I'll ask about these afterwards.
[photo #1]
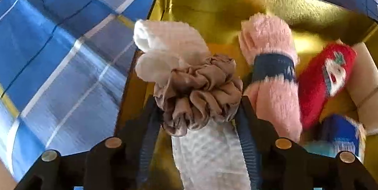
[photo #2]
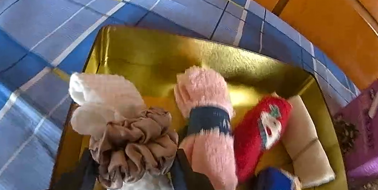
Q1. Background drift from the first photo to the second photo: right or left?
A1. Left

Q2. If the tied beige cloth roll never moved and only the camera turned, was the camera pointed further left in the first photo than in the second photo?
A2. Yes

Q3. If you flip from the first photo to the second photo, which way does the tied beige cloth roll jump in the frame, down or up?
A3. Down

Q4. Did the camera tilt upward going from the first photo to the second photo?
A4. Yes

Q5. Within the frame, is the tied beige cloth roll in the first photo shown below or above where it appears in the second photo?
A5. Above

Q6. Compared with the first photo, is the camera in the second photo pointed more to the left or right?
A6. Right

